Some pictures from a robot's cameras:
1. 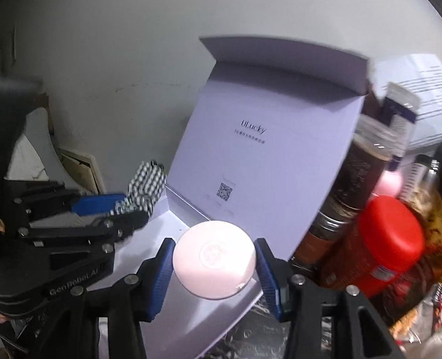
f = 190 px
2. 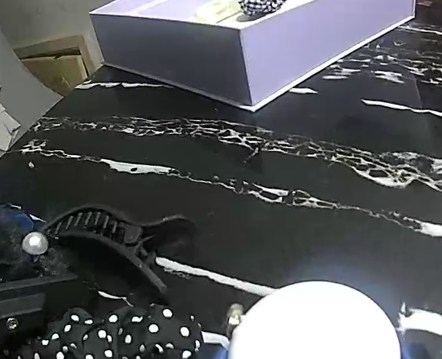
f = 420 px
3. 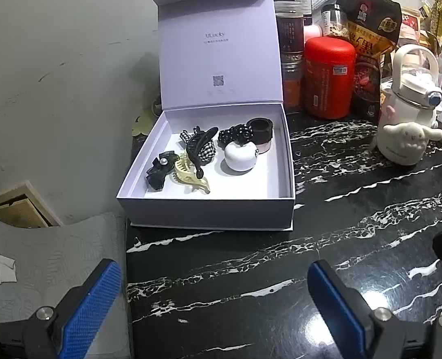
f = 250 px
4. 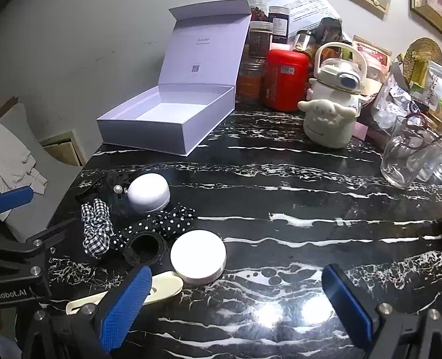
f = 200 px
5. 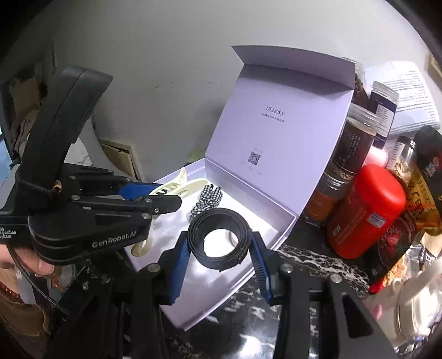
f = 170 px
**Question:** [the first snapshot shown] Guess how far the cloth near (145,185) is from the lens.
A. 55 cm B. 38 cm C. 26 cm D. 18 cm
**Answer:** D

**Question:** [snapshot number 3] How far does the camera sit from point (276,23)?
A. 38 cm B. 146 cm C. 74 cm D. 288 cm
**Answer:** A

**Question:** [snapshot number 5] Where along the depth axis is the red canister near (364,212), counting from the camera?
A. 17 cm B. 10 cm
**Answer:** A

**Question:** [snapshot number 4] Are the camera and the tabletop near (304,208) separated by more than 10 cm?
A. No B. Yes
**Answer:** B

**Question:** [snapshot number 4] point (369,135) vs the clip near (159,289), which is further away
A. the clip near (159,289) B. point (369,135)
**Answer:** B

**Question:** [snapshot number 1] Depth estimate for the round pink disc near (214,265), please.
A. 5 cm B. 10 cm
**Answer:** B

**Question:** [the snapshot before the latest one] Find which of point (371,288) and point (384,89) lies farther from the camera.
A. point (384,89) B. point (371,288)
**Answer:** A

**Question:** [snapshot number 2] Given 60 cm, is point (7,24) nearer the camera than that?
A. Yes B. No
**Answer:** B

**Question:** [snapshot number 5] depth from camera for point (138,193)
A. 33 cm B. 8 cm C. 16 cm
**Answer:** C

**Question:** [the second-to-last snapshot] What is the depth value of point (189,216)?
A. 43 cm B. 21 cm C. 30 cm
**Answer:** B

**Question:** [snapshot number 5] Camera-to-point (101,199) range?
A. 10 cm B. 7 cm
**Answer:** A

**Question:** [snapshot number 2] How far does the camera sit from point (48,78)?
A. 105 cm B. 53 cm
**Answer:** A

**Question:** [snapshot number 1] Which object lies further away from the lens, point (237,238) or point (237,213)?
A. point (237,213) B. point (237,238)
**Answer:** A

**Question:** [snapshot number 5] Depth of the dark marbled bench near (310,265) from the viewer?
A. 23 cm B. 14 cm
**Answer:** A

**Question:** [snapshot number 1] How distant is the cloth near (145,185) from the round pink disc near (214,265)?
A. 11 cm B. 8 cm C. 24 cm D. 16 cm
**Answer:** A

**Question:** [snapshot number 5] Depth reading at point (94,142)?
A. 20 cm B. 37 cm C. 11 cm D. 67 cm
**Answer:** D

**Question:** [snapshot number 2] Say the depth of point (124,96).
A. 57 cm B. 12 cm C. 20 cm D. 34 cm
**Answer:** D

